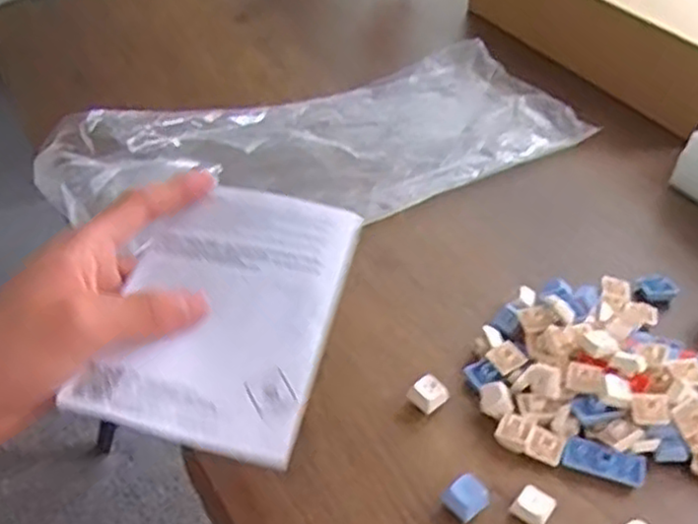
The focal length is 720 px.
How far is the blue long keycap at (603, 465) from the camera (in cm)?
39.1
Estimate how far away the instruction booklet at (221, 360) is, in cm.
34.2
